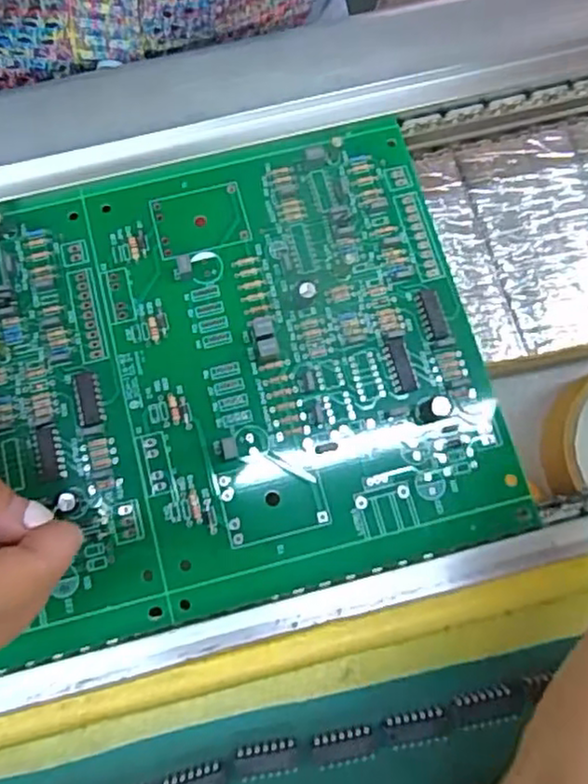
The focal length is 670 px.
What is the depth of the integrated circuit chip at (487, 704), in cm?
20.3
